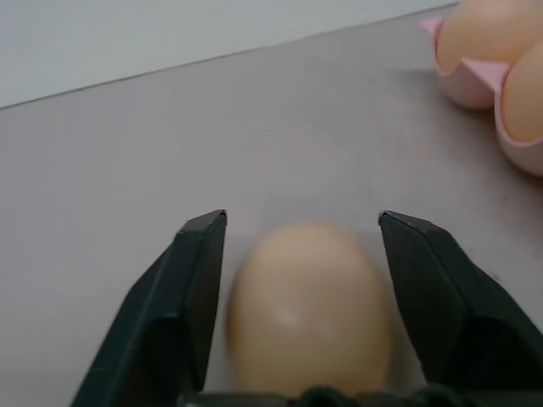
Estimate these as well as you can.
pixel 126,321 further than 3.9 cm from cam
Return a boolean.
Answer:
true
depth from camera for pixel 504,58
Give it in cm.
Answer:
11.8 cm
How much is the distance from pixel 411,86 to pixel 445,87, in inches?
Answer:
0.7 in
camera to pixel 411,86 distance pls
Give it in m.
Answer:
0.163 m
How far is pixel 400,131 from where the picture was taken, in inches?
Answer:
5.7 in
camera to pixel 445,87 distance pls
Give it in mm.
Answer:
149 mm
